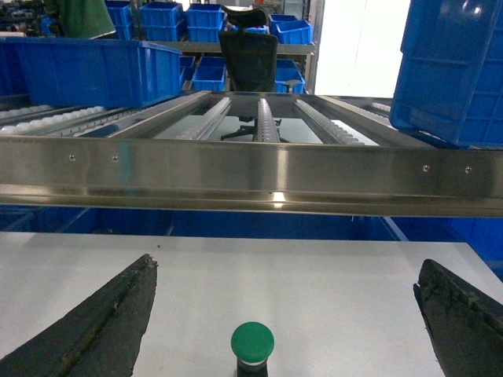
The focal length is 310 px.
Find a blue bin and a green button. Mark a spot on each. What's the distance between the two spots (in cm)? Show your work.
Blue bin: pixel (67, 67), depth ≈ 83.5 cm
Green button: pixel (252, 341), depth ≈ 26.9 cm
Difference across the image ≈ 68.8 cm
Depth difference = 83.5 − 26.9 = 56.6 cm
Straight-line distance = √(difference across the image² + depth difference²) = √(68.8² + 56.6²) = 89.1 cm
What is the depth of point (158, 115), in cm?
77.7
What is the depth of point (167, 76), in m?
1.07
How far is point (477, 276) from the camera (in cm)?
45.6
